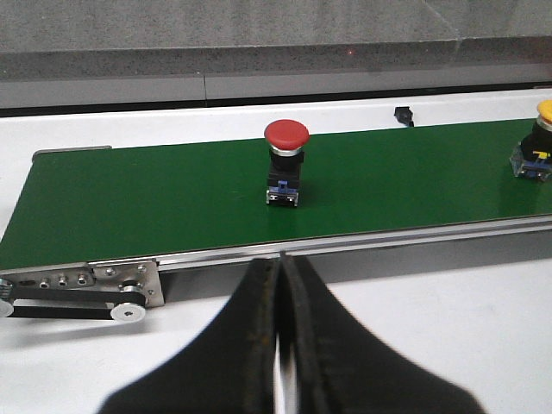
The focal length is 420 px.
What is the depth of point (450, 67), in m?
0.650
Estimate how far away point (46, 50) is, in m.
0.547
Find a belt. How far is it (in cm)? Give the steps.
Position in the image: (155, 198)
Edge pixels: (14, 212), (507, 164)
Apparent size = √((507 - 14)² + (212 - 164)²) = 495 px
True size ≈ 48.2 cm
Depth = focal length · true size / apparent size = 420 · 48.2 / 495 = 40.9 cm
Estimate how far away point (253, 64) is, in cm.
59.8
